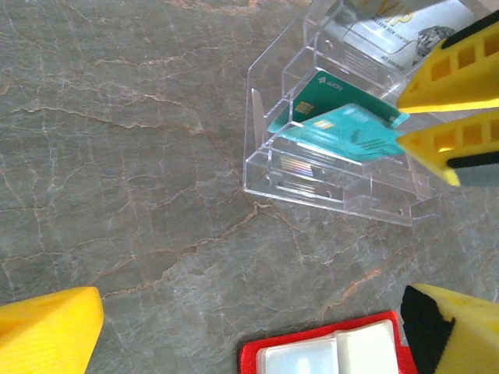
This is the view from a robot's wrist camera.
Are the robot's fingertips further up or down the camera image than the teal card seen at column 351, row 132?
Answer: down
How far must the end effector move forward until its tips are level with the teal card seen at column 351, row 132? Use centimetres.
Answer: 12 centimetres
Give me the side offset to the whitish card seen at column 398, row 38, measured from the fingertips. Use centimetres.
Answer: right by 10 centimetres
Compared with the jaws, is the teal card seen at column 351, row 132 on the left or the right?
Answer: right
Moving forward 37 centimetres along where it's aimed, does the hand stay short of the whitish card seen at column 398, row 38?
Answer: no
